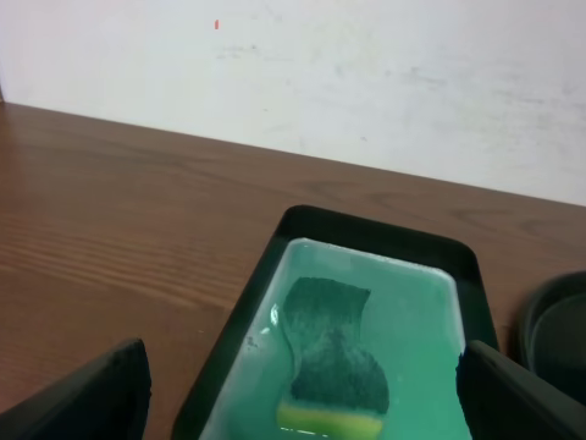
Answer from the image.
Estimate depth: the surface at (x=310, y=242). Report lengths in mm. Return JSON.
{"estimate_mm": 406}
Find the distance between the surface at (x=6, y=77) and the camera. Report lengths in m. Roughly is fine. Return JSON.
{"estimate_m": 0.61}
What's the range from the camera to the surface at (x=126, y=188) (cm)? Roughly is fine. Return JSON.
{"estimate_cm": 46}
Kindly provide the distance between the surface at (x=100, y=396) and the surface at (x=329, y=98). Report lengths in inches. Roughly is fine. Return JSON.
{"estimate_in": 20}
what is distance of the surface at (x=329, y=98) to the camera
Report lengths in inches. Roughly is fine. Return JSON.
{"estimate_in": 21}
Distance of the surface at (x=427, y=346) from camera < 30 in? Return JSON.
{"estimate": true}
